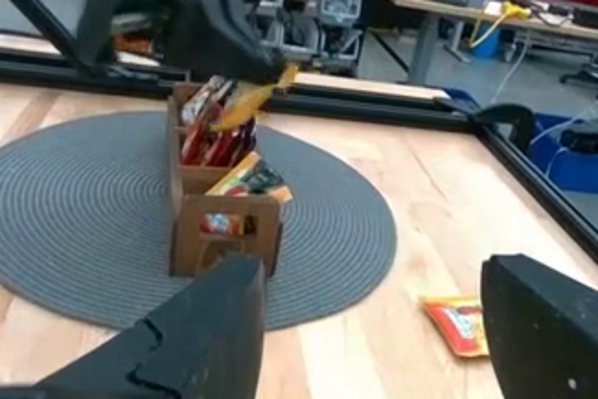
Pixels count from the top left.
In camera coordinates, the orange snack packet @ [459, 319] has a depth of 43.9 cm.
